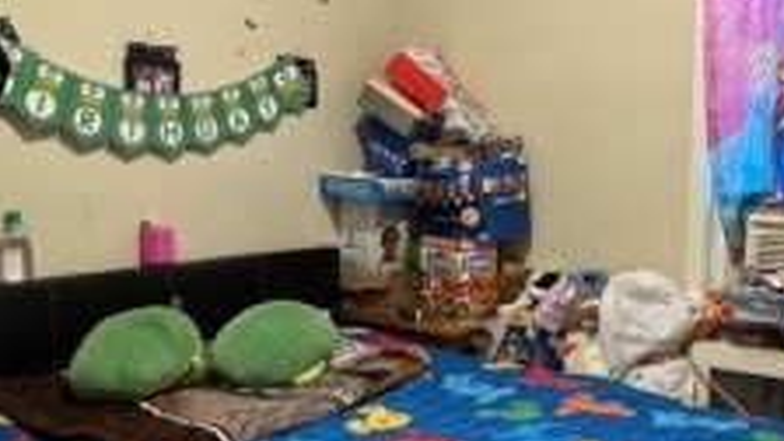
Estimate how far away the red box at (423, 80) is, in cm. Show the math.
Edges: (392, 53), (449, 102)
True span ≈ 29.1 cm
Apparent span = √((449 - 392)² + (102 - 53)²) = 75 px
Focal length ≈ 850 px
Depth = focal length × true span / apparent span = 850 × 29.1 / 75 = 329.8 cm
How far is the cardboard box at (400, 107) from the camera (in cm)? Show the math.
Edges: (364, 83), (428, 133)
True span ≈ 31.3 cm
Apparent span = √((428 - 364)² + (133 - 83)²) = 81 px
Depth = focal length × true span / apparent span = 850 × 31.3 / 81 = 328.5 cm
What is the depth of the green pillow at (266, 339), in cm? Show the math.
Edges: (208, 352), (339, 337)
True span ≈ 37.1 cm
Apparent span = √((339 - 208)² + (352 - 337)²) = 132 px
Depth = focal length × true span / apparent span = 850 × 37.1 / 132 = 238.9 cm
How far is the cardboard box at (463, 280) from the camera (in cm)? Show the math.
Edges: (458, 236), (458, 324)
True span ≈ 32.1 cm
Apparent span = 324 - 236 = 88 px
Depth = focal length × true span / apparent span = 850 × 32.1 / 88 = 310.1 cm
